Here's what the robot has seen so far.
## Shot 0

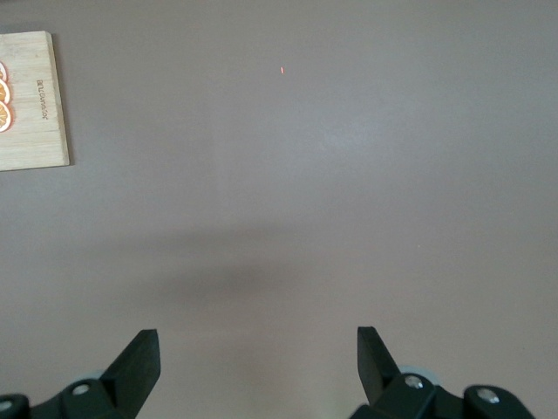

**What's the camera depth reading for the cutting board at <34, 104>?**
Somewhere near 61.3 cm.

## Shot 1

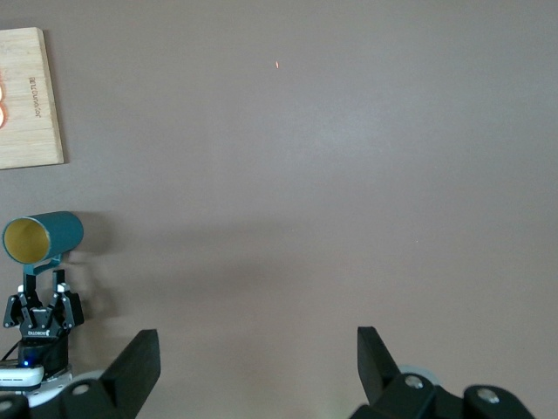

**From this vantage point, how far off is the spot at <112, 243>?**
64.7 cm, roughly.

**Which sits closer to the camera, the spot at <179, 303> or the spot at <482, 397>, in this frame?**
The spot at <482, 397> is closer to the camera.

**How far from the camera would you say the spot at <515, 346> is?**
Close to 65.2 cm.

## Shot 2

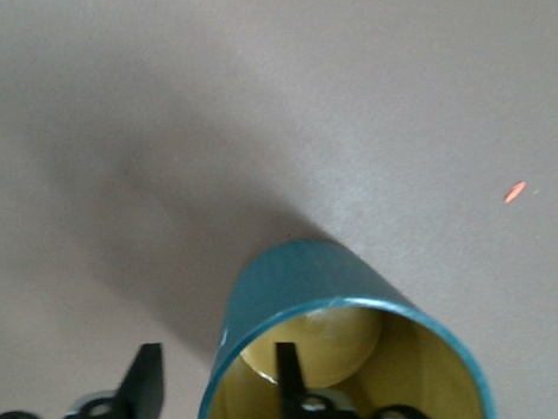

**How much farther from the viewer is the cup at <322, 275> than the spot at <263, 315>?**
It's 2.4 cm farther away.

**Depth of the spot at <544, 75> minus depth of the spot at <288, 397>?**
8.7 cm more distance.

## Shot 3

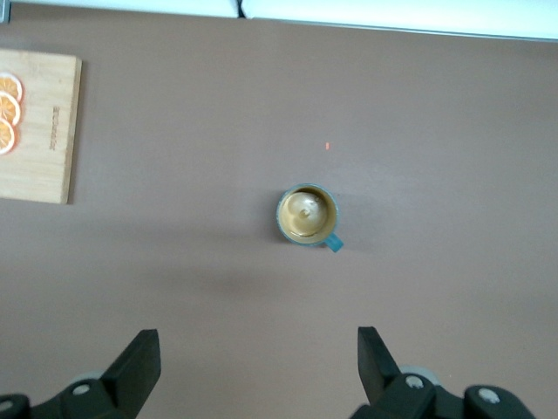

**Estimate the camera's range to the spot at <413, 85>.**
It's about 53.3 cm away.

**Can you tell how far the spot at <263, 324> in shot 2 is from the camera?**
Looks like 12.0 cm.

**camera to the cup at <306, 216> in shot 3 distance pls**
Close to 53.5 cm.

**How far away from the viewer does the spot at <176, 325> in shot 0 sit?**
The spot at <176, 325> in shot 0 sits about 66.4 cm away.

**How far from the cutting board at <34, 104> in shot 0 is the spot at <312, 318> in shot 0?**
About 65.6 cm apart.

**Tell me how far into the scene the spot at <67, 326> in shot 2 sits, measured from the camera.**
I'd say 20.9 cm.

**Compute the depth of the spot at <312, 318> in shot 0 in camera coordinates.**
Looks like 65.7 cm.

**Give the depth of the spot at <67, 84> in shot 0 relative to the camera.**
I'd estimate 62.1 cm.

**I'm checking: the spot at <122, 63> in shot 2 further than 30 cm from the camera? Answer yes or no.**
no

